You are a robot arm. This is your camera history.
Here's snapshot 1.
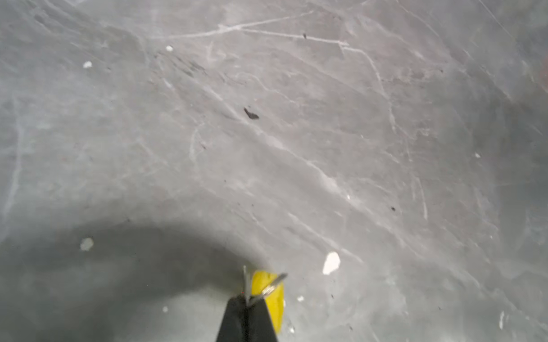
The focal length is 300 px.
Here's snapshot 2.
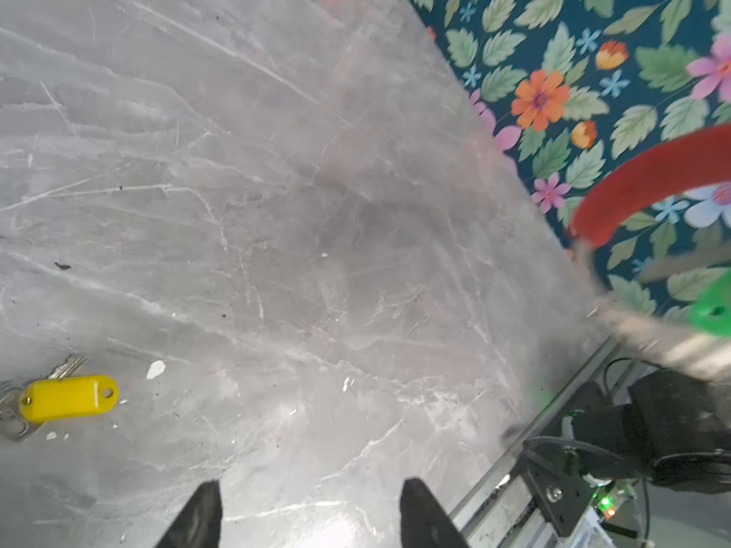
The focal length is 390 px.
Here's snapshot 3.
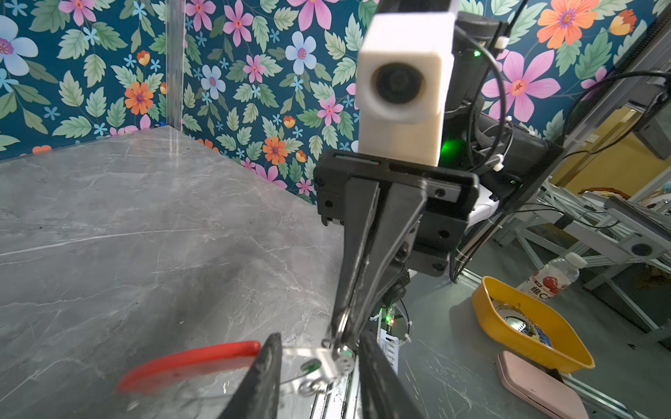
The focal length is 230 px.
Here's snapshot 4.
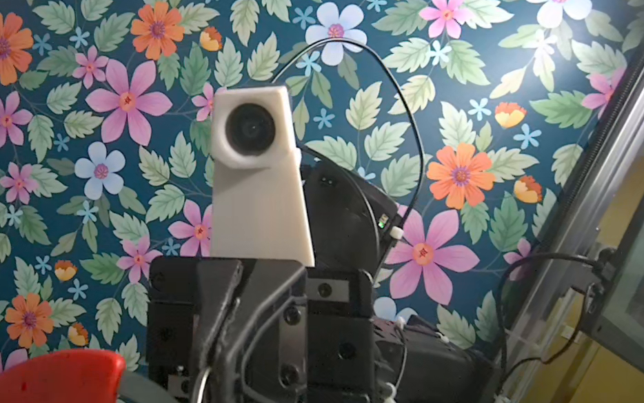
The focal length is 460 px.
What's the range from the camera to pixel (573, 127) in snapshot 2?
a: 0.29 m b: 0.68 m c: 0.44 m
b
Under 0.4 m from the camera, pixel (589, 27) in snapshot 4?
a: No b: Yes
a
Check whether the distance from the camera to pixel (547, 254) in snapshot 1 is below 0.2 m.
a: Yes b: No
b
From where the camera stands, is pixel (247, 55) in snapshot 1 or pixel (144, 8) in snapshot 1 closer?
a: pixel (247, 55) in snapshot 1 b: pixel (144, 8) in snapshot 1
b
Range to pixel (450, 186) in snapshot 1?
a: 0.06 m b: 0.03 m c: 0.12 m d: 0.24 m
d
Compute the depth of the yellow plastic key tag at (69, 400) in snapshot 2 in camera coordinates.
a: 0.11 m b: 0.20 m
b
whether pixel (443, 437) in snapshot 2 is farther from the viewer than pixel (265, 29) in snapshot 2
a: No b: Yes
a
